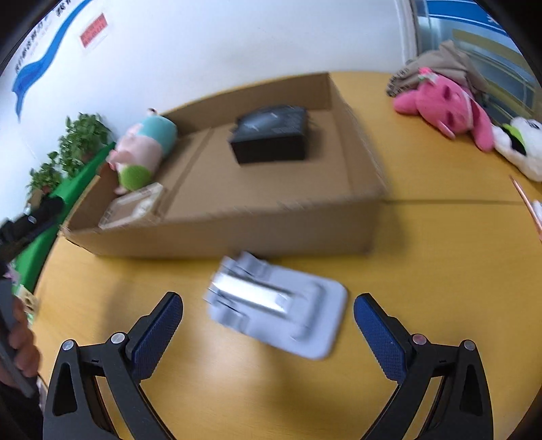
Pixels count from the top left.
How far back from the surface at 321,303 is the surface at 360,124 along the optical axis in cm?
=> 16.9 cm
Between the surface at 280,112 and the surface at 281,369, which is at greater depth?
=> The surface at 280,112
Please determine whether the surface at 198,166 is closer to the camera than the surface at 197,206. Yes or no?
=> No
Can you tell how far the surface at 318,151 is from the camera in cm?
=> 27.7 cm
Please estimate how far the surface at 321,303 lies from the surface at 280,112. Use cm.
=> 27.7 cm
How much is the distance from the surface at 281,369 to the surface at 197,206 in cm?
=> 21.9 cm
